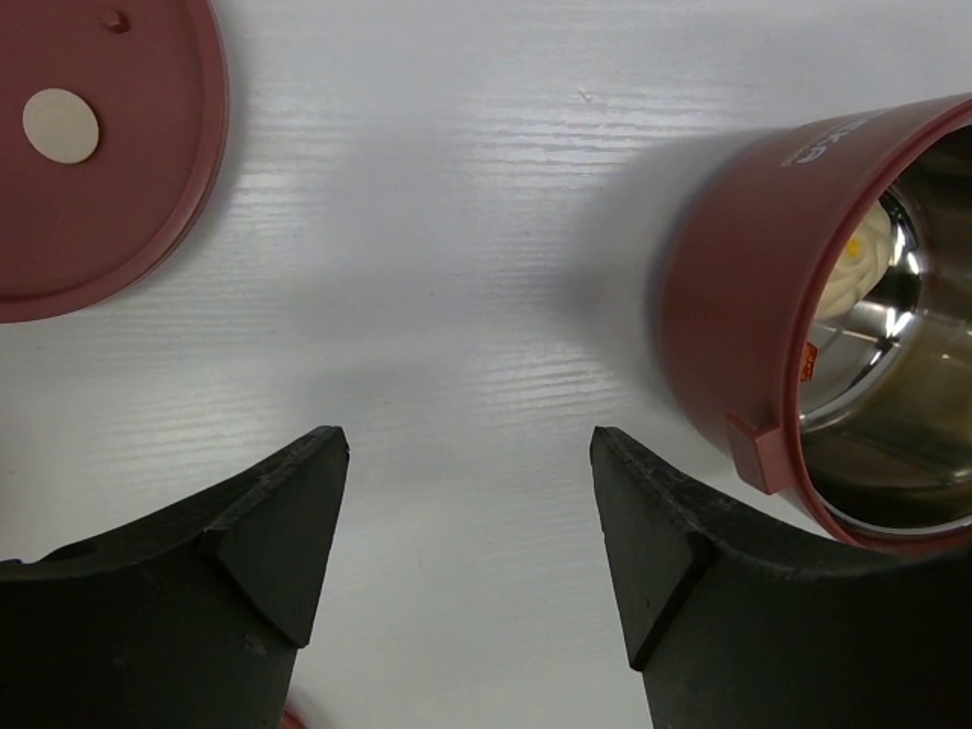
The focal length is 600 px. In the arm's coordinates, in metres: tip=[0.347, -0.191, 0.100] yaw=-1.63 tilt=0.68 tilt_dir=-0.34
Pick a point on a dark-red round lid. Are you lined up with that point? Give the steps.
Dark-red round lid: pixel (85, 227)
Going straight down, the gripper lands at: (426, 362)
Error right in the picture ≈ -0.108 m
Error up in the picture ≈ 0.054 m
Picture right, in the arm's axes = (cos(yaw), sin(yaw)) = (cos(-1.63), sin(-1.63)) = (-0.059, -0.998)
Picture up, in the arm's axes = (-sin(yaw), cos(yaw)) = (0.998, -0.059)
Move = error right × picture right + error up × picture up = -0.108 × (-0.059, -0.998) + 0.054 × (0.998, -0.059) = (0.060, 0.105) m
New position = tip + move = (0.347, -0.191) + (0.060, 0.105) = (0.407, -0.086) m
Length of the move = √(0.060² + 0.105²) = 0.121 m
Lined up (within 0.02 m)? 0.121 ≥ 0.02, so no
